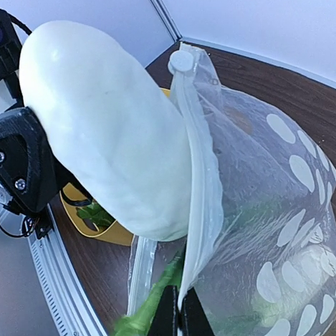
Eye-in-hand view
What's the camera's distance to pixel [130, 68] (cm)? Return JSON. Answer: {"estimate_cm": 9.6}
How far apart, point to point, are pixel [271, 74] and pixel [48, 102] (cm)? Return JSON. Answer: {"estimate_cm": 57.2}
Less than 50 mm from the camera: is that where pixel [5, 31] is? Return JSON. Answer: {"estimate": false}
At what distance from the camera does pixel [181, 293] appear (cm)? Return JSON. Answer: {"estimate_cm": 8.0}
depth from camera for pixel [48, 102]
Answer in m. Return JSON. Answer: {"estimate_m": 0.086}
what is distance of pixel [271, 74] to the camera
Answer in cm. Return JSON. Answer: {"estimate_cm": 52.8}
